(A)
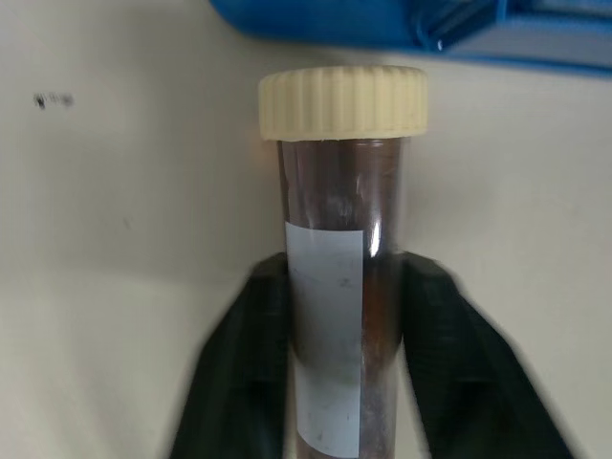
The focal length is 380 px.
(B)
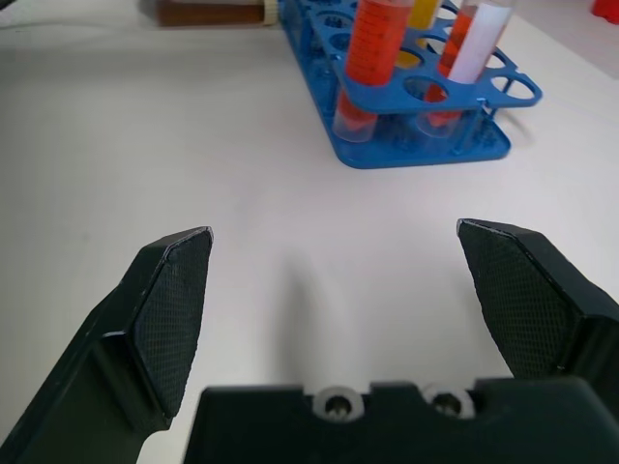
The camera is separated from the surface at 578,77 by 14.4 inches.
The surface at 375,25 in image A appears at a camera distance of 3.3 inches.
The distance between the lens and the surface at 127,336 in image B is 2.3 inches.
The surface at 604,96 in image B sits 13.7 inches from the camera.
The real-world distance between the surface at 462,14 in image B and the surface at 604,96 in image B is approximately 9.2 inches.
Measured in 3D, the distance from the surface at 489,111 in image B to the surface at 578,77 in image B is 6.7 inches.
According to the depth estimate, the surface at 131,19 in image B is 12.3 inches from the camera.
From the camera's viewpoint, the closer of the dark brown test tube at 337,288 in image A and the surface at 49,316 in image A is the dark brown test tube at 337,288 in image A.
